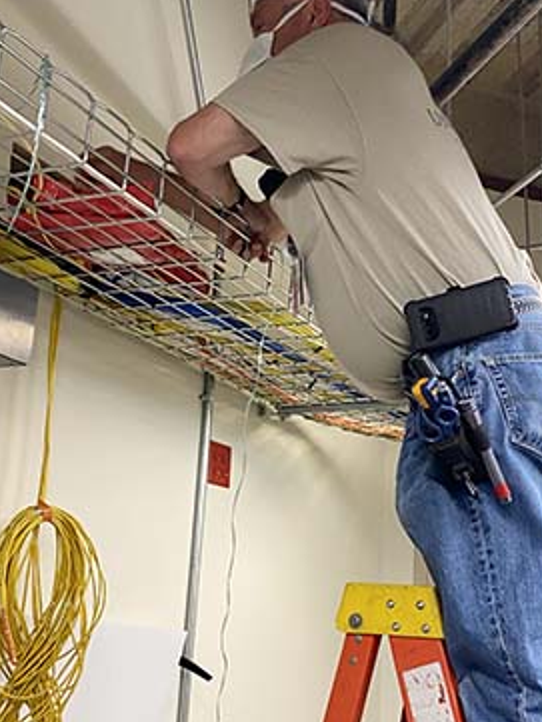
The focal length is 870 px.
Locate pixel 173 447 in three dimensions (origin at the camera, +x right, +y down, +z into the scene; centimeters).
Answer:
(-22, 20, 199)

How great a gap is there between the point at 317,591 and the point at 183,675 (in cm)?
66

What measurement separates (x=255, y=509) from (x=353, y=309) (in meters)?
1.11

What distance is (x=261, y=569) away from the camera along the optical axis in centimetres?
223

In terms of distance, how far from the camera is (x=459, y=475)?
1090 millimetres

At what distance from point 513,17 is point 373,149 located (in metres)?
1.04

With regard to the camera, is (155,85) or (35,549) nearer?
(35,549)

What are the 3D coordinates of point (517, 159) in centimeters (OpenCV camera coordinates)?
(99, -80, 348)

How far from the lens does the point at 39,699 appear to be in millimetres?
1427

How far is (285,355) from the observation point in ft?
6.33

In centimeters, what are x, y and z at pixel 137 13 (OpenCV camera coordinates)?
(-30, -78, 201)

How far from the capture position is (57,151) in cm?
118

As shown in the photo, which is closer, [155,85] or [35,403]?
[35,403]

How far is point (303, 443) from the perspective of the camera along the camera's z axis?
2483mm

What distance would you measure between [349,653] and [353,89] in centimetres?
81

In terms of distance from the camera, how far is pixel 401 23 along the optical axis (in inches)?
119

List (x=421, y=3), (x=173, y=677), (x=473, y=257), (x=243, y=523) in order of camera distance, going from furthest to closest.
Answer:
1. (x=421, y=3)
2. (x=243, y=523)
3. (x=173, y=677)
4. (x=473, y=257)

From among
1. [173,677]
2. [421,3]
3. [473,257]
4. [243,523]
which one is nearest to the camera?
[473,257]

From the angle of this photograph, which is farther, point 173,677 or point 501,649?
point 173,677

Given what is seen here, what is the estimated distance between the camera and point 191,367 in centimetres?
208

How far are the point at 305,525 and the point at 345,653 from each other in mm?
1212

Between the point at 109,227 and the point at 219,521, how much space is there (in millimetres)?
944

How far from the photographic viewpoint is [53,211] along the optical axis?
54.2 inches
